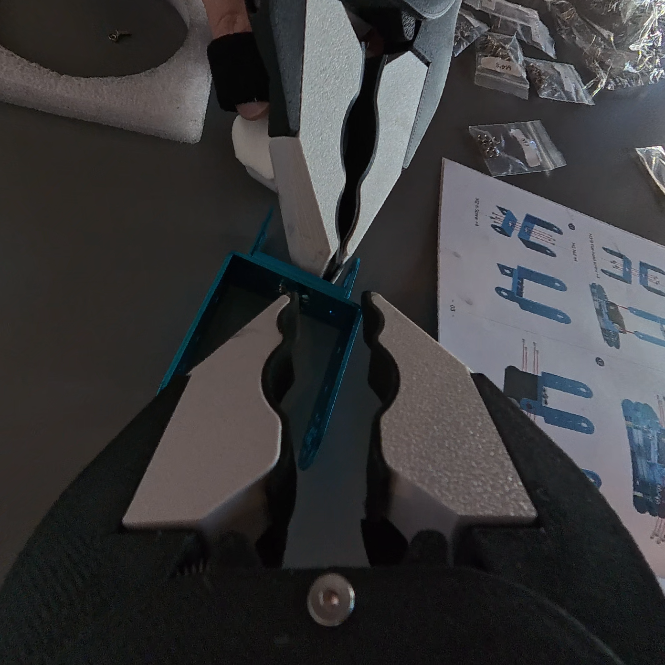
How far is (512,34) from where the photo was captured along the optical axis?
0.296m

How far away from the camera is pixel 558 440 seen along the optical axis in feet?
0.566

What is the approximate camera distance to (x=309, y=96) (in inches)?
4.88

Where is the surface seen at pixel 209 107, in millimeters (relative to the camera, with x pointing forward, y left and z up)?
(195, 62, 114)

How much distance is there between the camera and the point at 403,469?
0.071 meters

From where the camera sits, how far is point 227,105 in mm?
158

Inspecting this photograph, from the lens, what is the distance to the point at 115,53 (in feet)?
0.622

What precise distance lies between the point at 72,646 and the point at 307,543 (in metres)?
0.105

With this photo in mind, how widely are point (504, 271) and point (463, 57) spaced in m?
0.175

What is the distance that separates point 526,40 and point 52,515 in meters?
0.405

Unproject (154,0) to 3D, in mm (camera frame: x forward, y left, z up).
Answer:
(209, 96, 179)

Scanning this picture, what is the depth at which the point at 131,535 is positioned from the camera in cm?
6.2

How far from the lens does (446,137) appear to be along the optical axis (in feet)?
0.787

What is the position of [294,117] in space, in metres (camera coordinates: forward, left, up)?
(0.123, 0.012, 0.069)

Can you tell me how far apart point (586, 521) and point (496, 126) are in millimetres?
266

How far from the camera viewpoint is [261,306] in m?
0.167
